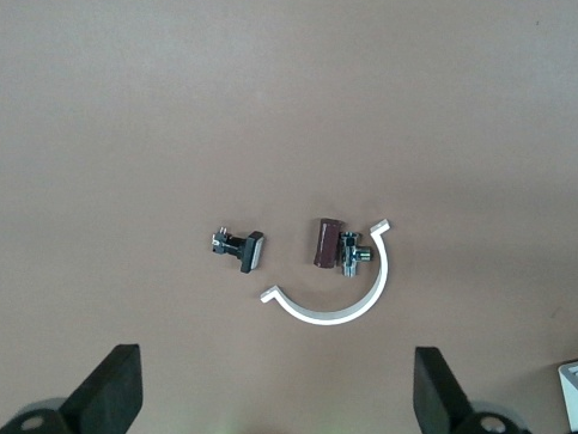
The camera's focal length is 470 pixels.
The point at x=377, y=404 is at a depth of 68cm.
Between the point at x=403, y=0 and the point at x=150, y=378, the greater distance from the camera belongs to the point at x=150, y=378.
The point at x=184, y=417 sits 70cm from the camera.
As the crow flies, the point at x=117, y=6 to the point at x=237, y=403 is 57cm.
Looking through the camera, the point at x=117, y=6 is about 57cm away.
The point at x=237, y=403 sits 69cm from the camera.
The camera sees the point at x=309, y=29 at a depth of 56cm.
